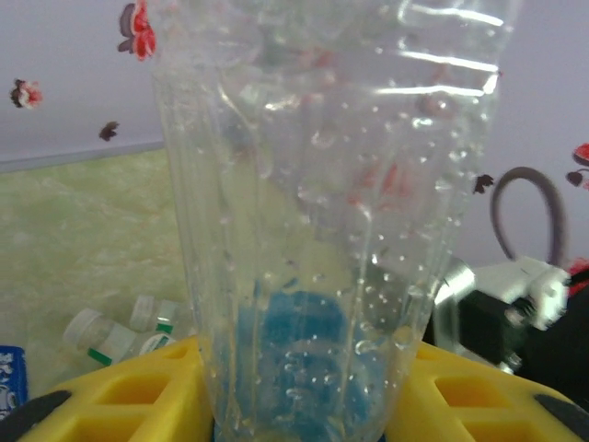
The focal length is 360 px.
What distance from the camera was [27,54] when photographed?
1.495 ft

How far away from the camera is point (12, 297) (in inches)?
15.61

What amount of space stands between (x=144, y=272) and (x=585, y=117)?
667 millimetres

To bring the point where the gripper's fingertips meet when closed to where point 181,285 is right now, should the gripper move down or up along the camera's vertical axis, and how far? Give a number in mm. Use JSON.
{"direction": "down", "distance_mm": 62}

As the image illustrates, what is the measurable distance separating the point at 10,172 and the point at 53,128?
3.63 inches

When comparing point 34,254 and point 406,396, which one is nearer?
point 406,396

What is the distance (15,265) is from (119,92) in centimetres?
31.5

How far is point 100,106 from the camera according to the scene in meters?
0.58

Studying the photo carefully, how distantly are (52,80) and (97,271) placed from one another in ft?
0.90

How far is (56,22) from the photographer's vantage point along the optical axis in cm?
45.4

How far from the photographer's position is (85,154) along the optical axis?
598 millimetres

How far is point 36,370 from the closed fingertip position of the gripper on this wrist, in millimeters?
393

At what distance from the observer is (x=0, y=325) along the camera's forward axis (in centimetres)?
37.4

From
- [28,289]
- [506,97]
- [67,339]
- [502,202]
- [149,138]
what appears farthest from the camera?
[149,138]

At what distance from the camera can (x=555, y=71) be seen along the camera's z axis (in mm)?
523

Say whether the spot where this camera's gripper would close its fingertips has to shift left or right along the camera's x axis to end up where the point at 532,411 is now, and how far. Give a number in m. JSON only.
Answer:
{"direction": "right", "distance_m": 0.038}

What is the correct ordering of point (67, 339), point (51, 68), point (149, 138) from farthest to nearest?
point (149, 138), point (51, 68), point (67, 339)

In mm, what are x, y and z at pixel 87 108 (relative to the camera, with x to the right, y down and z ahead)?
(-328, -178, 569)

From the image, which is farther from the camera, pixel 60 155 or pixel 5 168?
pixel 60 155

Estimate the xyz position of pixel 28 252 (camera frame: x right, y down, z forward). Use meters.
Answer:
(-0.326, 0.039, 0.439)

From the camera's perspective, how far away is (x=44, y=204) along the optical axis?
495 millimetres

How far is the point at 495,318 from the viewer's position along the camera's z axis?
0.448 ft

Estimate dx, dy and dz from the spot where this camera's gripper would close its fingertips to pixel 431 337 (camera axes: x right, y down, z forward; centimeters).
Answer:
(5.2, 1.5, 4.4)

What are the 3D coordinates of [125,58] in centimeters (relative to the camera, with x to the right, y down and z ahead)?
(-26.2, -25.1, 55.5)

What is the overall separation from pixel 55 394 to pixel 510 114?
66.7 cm

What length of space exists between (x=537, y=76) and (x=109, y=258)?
67.2 cm

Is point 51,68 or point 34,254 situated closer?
point 34,254
